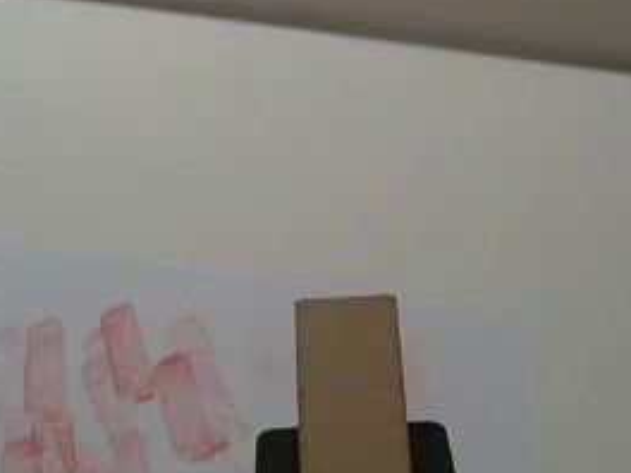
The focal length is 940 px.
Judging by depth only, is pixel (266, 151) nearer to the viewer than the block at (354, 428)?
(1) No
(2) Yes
(1)
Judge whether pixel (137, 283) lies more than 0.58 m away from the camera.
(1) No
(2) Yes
(1)
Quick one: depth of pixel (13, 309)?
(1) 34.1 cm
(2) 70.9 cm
(1)
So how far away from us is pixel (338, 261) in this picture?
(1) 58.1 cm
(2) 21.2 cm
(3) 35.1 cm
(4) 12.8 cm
(3)
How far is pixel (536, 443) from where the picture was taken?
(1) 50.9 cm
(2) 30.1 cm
(2)
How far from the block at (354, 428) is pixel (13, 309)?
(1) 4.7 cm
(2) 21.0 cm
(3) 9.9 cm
(2)
